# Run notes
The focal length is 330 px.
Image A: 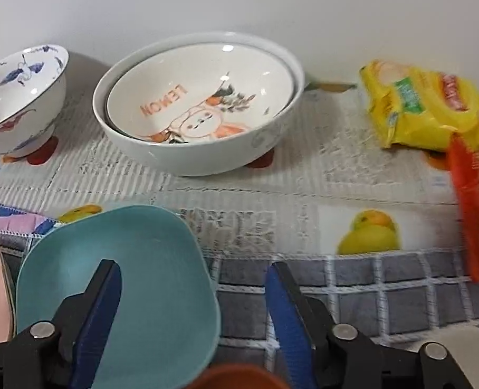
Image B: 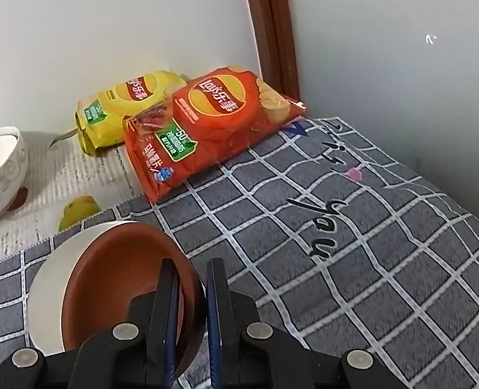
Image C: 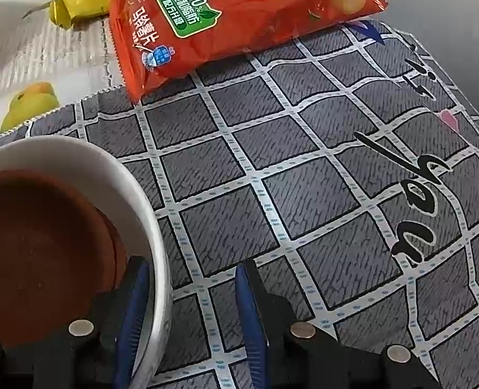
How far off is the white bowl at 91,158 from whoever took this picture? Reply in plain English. The white bowl at 91,158 appears at a camera distance of 113 millimeters.
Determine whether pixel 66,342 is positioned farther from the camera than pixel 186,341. no
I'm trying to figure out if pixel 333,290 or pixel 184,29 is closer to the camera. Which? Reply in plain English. In the comparison between pixel 333,290 and pixel 184,29, the closer to the camera is pixel 333,290.
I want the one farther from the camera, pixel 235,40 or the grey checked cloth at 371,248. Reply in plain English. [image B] Between pixel 235,40 and the grey checked cloth at 371,248, the greater distance from the camera belongs to pixel 235,40.
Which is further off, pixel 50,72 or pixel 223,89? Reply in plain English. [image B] Comparing pixel 223,89 and pixel 50,72, the more distant object is pixel 50,72.
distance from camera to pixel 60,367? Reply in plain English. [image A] Measured from the camera, pixel 60,367 is 59 millimeters away.
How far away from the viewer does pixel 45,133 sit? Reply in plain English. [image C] Along the camera's viewing axis, pixel 45,133 is 185 millimeters out.
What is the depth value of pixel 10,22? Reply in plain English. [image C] Along the camera's viewing axis, pixel 10,22 is 293 millimeters out.
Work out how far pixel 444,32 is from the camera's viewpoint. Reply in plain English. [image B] The distance between the lens and pixel 444,32 is 279 millimeters.
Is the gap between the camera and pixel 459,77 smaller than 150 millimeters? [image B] no
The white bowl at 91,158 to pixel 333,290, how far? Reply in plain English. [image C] A string stretched from the white bowl at 91,158 to pixel 333,290 would measure 109 millimeters.
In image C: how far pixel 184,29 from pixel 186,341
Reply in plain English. A straight line from pixel 184,29 to pixel 186,341 would be 166 millimeters long.
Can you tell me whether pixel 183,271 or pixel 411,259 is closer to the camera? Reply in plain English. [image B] Looking at pixel 183,271 and pixel 411,259, what sits nearer the lens is pixel 183,271.
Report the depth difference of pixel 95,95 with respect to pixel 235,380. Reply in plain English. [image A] Compared with pixel 235,380, pixel 95,95 is farther from the lens by 108 millimeters.
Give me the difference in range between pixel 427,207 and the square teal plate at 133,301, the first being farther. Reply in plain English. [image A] Depth-wise, pixel 427,207 exceeds the square teal plate at 133,301 by 47 millimeters.
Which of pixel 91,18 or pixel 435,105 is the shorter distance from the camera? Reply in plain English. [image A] Weighing pixel 91,18 against pixel 435,105 for camera distance, the nearer is pixel 435,105.
